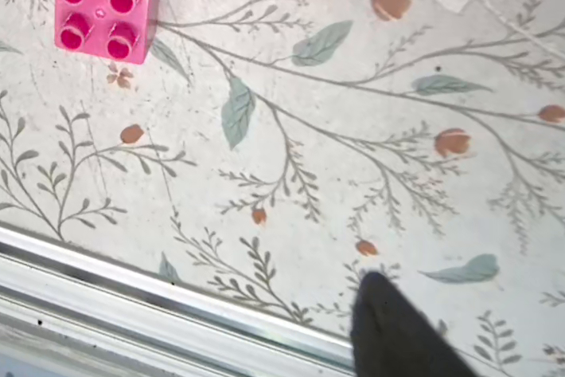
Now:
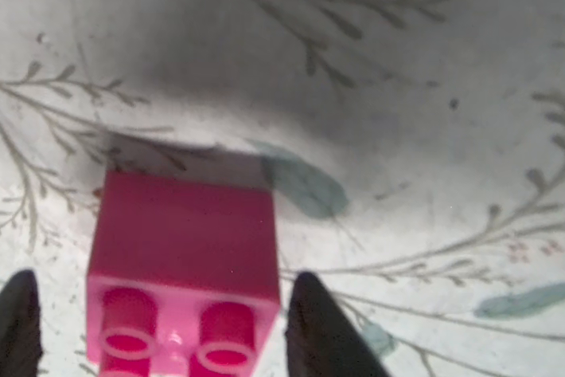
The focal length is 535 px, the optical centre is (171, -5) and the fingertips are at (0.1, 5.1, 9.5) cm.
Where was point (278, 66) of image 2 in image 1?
out of view
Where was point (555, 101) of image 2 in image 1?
out of view
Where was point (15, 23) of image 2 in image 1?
out of view
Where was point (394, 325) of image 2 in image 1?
[248, 78]
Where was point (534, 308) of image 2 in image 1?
[325, 51]
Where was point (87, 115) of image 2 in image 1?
out of view
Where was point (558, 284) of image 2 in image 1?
[331, 25]
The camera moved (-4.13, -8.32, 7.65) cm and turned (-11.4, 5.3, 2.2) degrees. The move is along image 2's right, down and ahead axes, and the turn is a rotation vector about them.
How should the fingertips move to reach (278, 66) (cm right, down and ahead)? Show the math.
In image 1: out of view, so can't triangulate
Depth: about 8.2 cm
Right of the camera = (x - centre x) * depth / focal length = (278 - 171) * 8.2 / 535 = 1.6 cm
Down from the camera = (y - centre y) * depth / focal length = (66 - (-5)) * 8.2 / 535 = 1.1 cm
From the fingertips = (right, down, depth) - fingertips = (1.6, 1.1, 8.2) - (0.1, 5.1, 9.5) = (1.5, -4.0, -1.3) cm
Between the fingers? no
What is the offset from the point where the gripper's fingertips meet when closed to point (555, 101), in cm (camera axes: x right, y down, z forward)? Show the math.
In image 1: out of view, so can't triangulate
Depth: about 8.1 cm
Right of the camera = (x - centre x) * depth / focal length = (555 - 171) * 8.1 / 535 = 5.8 cm
Down from the camera = (y - centre y) * depth / focal length = (101 - (-5)) * 8.1 / 535 = 1.6 cm
From the fingertips = (right, down, depth) - fingertips = (5.8, 1.6, 8.1) - (0.1, 5.1, 9.5) = (5.7, -3.5, -1.4) cm
Between the fingers? no
